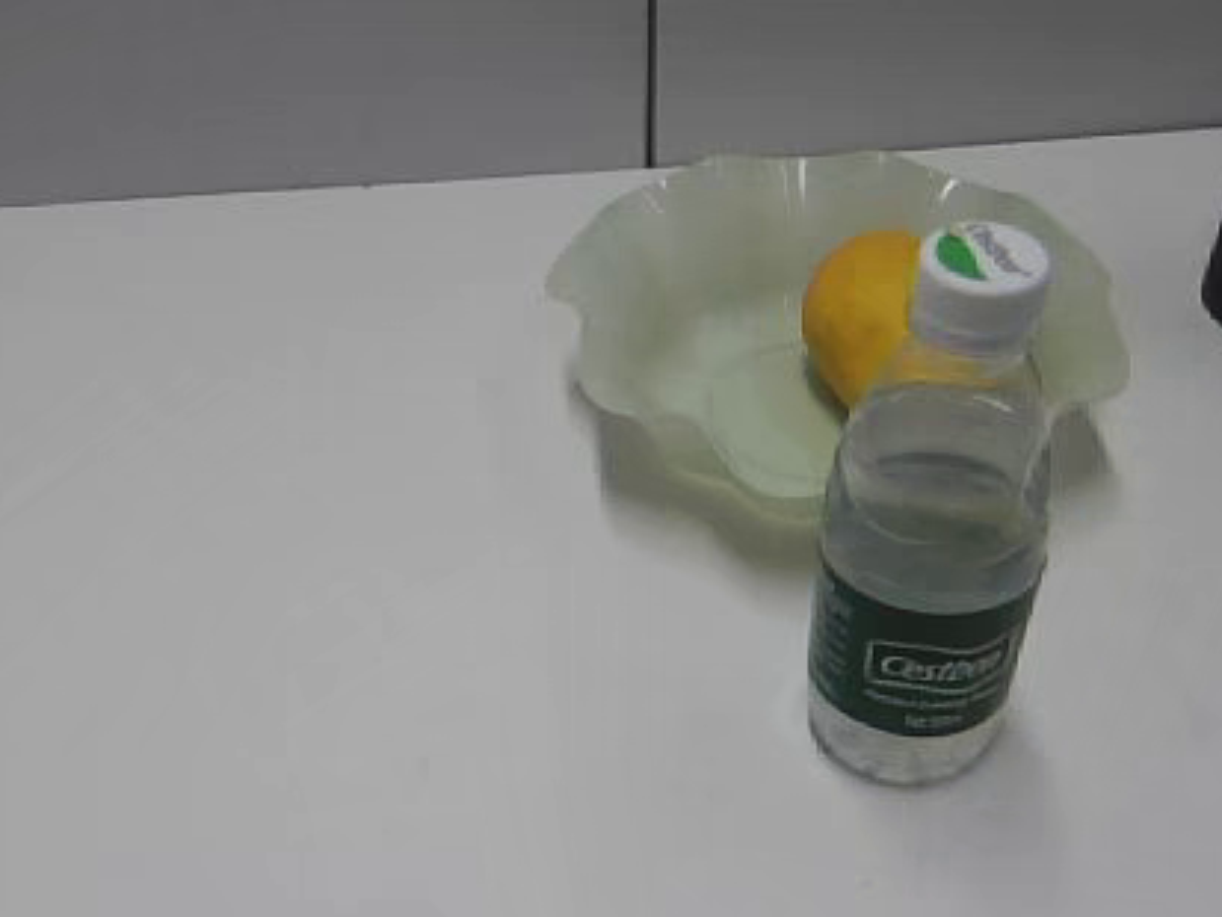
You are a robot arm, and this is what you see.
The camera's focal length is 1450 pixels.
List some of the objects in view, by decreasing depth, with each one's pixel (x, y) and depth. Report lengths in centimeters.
1. pale green bowl: [687, 288], 59.3 cm
2. orange fruit: [856, 300], 54.0 cm
3. clear plastic water bottle: [933, 539], 37.6 cm

